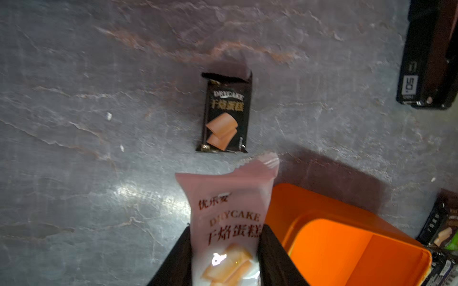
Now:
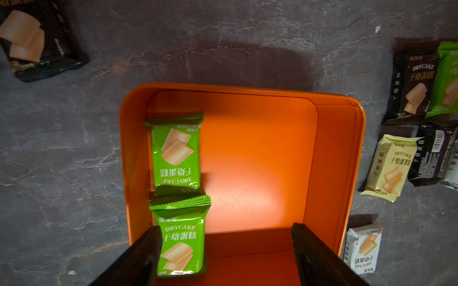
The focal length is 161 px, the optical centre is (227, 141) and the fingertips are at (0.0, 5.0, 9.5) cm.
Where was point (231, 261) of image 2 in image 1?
out of view
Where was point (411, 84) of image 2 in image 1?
[444, 226]
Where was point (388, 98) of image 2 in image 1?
[423, 227]
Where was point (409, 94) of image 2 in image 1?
[441, 232]
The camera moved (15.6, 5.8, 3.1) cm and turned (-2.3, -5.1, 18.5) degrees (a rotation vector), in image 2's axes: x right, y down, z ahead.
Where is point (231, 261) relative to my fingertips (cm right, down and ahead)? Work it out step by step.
Match in image 1: out of view, so can't triangulate
Estimated depth ≈ 19.3 cm
Right of the camera ≈ 0.5 cm
Down from the camera ≈ 13.4 cm
From the fingertips = (right, down, depth) − fingertips = (0.5, 13.4, 19.3) − (0.0, 5.0, 9.5) = (0.5, 8.4, 9.8) cm
Between the fingers? no
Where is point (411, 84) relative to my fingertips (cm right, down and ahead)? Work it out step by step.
Match in image 1: (444, 226)
Lens distortion: small
Without the rotation = (444, 226) rotated by (2.3, 5.1, -18.5) degrees = (505, 145)
Disparity in x = 505 − 411 = 94 px
Pixels from centre = 505 − 227 = 278 px
Depth = (focal length × move right − pixels from centre × move ahead) / disparity = (161 × 15.6 − 278 × 3.1) / 94 = (2511.6 − 861.8) / 94 = 1649.8 / 94 = 17.6 cm
Right of the camera ≈ 20.2 cm
Down from the camera ≈ -5.9 cm
From the fingertips = (right, down, depth) − fingertips = (20.2, -5.9, 17.6) − (0.0, 5.0, 9.5) = (20.2, -10.9, 8.1) cm
Between the fingers? no
